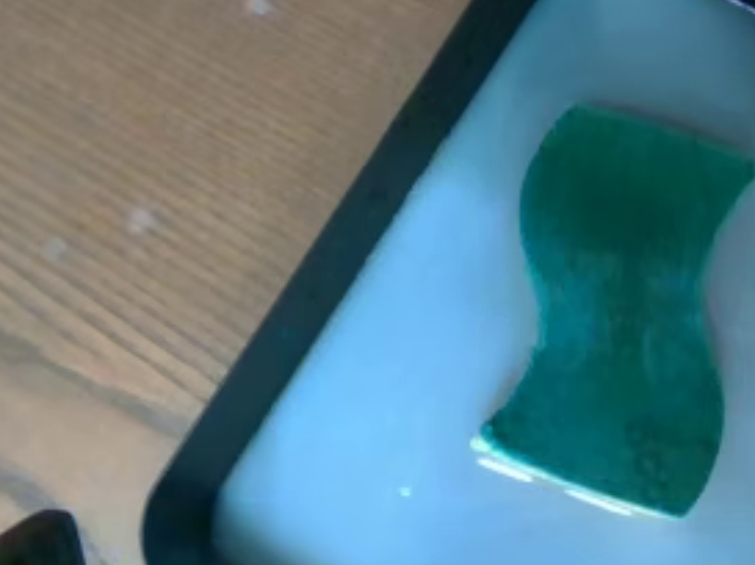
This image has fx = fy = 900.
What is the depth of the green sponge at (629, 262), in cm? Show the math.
Real size ≈ 11.2 cm
Edge pixels: (590, 495), (653, 127)
Size in the image = √((653 - 590)² + (495 - 127)²) = 373 px
Depth = focal length · real size / size in the image = 900 · 11.2 / 373 = 27.0 cm
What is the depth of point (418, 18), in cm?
32.8
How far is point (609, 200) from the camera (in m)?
0.275
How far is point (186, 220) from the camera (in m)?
0.321
